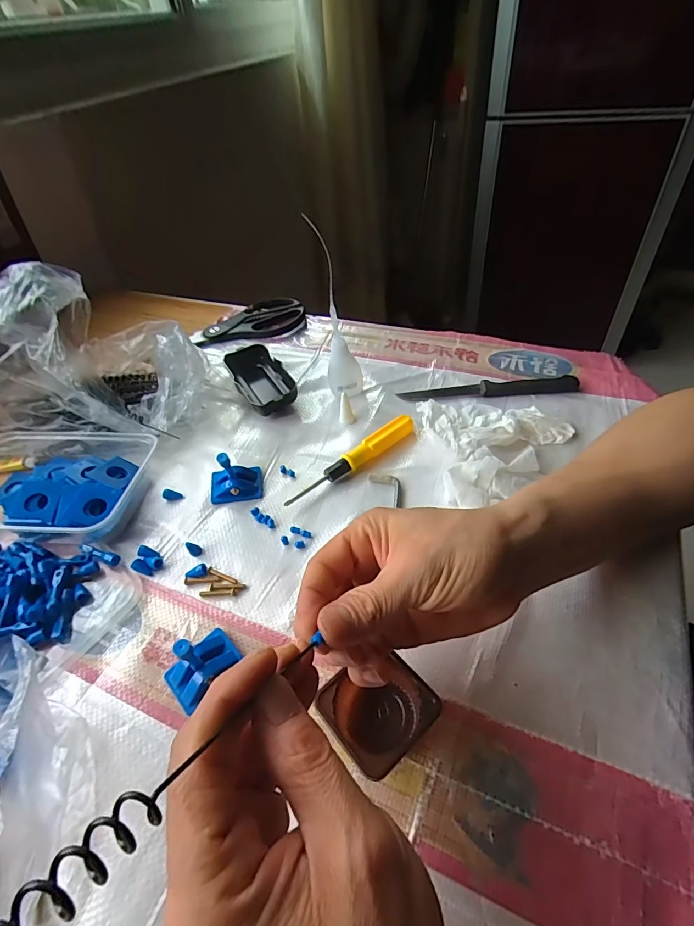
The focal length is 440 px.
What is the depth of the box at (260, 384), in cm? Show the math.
Edges: (238, 349), (284, 410)
Physical span across the line of sight ~ 8.3 cm
Span in the image = sqrt((284 - 238)**2 + (410 - 349)**2) = 76 px
Depth = focal length * physical span / span in the image = 440 * 8.3 / 76 = 48.1 cm
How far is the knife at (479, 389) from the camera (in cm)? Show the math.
Edges: (397, 395), (579, 383)
Physical span across the line of sight ~ 18.5 cm
Span in the image = sqrt((579 - 397)**2 + (395 - 383)**2) = 182 px
Depth = focal length * physical span / span in the image = 440 * 18.5 / 182 = 44.7 cm
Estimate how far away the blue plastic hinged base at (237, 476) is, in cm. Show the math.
Edges: (211, 479), (263, 479)
Physical span across the line of sight ~ 4.5 cm
Span in the image = 263 - 211 = 52 px
Depth = focal length * physical span / span in the image = 440 * 4.5 / 52 = 38.1 cm
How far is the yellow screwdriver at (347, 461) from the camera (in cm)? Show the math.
Edges: (287, 506), (410, 417)
Physical span across the line of sight ~ 13.6 cm
Span in the image = sqrt((410 - 287)**2 + (506 - 417)**2) = 152 px
Depth = focal length * physical span / span in the image = 440 * 13.6 / 152 = 39.4 cm
